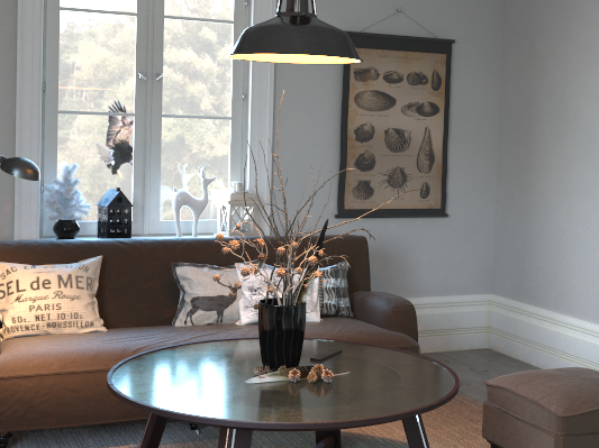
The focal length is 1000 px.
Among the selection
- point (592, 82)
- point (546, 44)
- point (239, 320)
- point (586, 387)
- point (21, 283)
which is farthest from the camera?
point (546, 44)

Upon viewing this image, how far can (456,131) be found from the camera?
251 inches

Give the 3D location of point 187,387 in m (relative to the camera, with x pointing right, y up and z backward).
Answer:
(-0.39, -0.57, -3.55)

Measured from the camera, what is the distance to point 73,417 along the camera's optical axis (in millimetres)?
4256

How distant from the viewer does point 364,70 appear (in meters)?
6.03

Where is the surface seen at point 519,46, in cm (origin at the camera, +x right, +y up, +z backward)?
(141, 113, -624)

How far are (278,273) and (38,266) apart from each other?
161cm

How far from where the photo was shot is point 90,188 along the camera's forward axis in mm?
5575

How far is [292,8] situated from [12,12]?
2.17 meters

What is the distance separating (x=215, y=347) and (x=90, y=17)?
2.23m

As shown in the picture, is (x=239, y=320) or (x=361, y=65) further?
(x=361, y=65)

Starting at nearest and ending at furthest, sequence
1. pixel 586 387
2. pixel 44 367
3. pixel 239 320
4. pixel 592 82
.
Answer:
pixel 586 387 → pixel 44 367 → pixel 239 320 → pixel 592 82

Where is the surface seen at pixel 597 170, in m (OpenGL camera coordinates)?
(1.69, 0.31, -5.56)

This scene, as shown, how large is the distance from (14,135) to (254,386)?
8.06ft

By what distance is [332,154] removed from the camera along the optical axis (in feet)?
19.9

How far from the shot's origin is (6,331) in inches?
181

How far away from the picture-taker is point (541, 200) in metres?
6.06

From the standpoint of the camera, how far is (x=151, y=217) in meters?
5.71

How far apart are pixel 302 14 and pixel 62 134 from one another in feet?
7.62

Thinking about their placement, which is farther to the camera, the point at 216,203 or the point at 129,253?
the point at 216,203

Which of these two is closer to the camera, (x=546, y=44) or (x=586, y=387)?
(x=586, y=387)

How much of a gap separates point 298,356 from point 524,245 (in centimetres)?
290

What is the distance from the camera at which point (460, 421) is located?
484 cm
